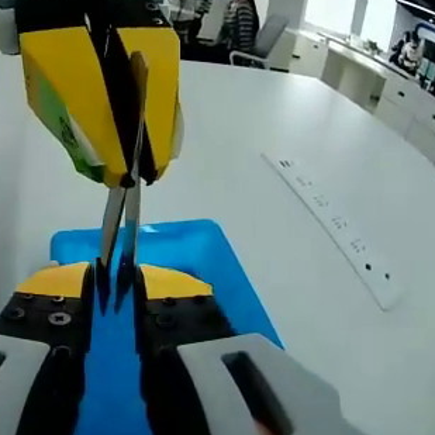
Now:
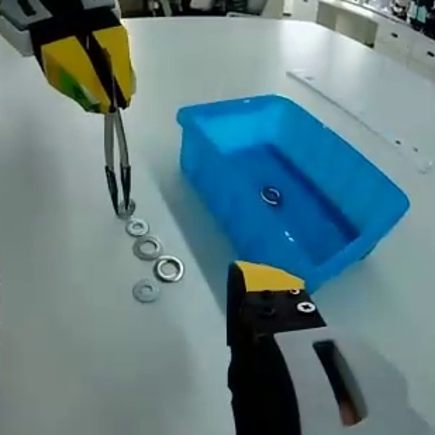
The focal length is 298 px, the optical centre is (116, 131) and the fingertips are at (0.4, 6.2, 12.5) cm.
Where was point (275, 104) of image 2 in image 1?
[201, 232]
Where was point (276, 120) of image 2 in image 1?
[199, 248]
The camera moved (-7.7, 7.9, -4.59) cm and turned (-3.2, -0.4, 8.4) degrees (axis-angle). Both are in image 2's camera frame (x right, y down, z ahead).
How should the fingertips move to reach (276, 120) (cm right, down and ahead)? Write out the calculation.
In image 1: (199, 248)
Lens distortion: too large to triangulate
Depth: about 25.8 cm
Right of the camera: about 15.5 cm
Down from the camera: about -1.1 cm
From the fingertips = (right, down, depth) - fingertips = (15.5, -1.1, 25.8) - (0.4, 6.2, 12.5) = (15.1, -7.3, 13.3) cm
Would the fingertips close on that exact spot? no
